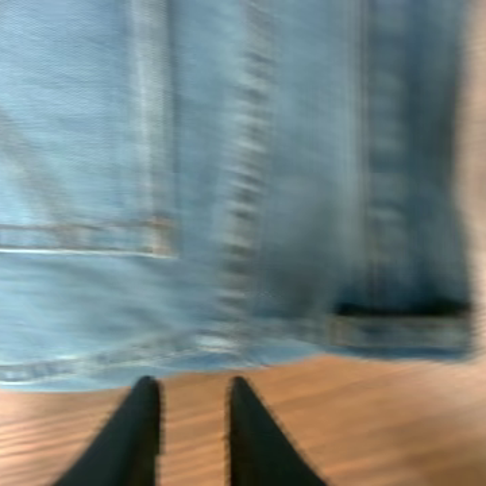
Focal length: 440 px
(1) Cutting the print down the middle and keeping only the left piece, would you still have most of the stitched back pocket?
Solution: Yes
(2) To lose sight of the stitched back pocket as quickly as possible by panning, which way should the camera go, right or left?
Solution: Right
